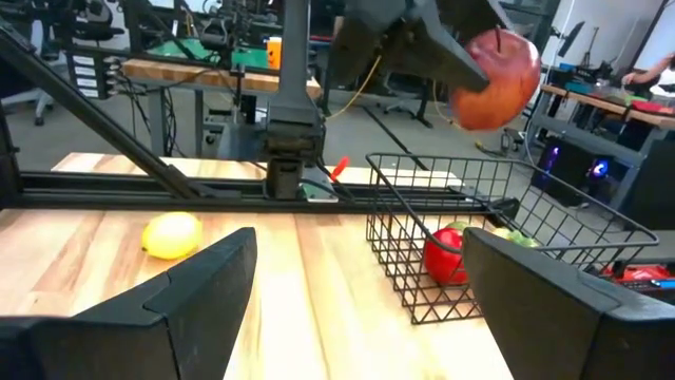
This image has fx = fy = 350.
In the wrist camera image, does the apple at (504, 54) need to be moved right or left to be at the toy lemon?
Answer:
left
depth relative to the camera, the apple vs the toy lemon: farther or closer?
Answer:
closer
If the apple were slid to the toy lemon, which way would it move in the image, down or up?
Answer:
down
